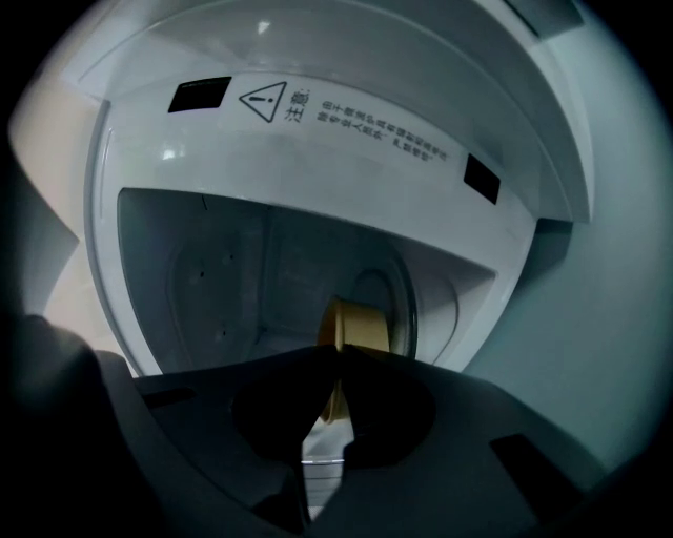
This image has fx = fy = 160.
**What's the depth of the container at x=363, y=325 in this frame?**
12.5 cm

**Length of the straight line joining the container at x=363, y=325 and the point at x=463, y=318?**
7.3 cm

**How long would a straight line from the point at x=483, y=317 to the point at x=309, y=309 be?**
32.7 cm

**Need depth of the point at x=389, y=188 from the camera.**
5.0 cm

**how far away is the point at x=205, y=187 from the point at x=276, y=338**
38.8 cm

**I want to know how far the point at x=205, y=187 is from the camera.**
3.8 cm

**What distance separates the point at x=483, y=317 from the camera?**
7.5 cm

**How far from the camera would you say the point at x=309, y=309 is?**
35.7 cm

